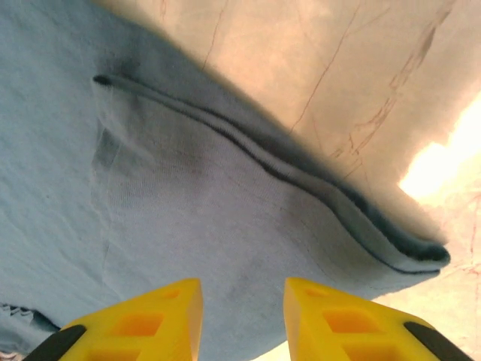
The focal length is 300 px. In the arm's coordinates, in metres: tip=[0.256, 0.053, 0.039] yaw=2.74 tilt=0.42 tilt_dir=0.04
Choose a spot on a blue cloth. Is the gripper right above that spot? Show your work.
Blue cloth: at (146, 180)
Where the gripper would land: (266, 237)
Error right in the picture ≈ -0.047 m
Error up in the picture ≈ 0.018 m
Picture right, in the arm's axes = (cos(yaw), sin(yaw)) = (cos(2.74), sin(2.74)) = (-0.920, 0.391)
Picture up, in the arm's axes = (-sin(yaw), cos(yaw)) = (-0.391, -0.920)
Move = error right × picture right + error up × picture up = -0.047 × (-0.920, 0.391) + 0.018 × (-0.391, -0.920) = (0.036, -0.035) m
Goal = tip + move = (0.256, 0.053) + (0.036, -0.035) = (0.292, 0.018) m
Distance to move = √(0.036² + (-0.035)²) = 0.050 m
Lined up (within 0.02 m)? 0.050 ≥ 0.02, so no
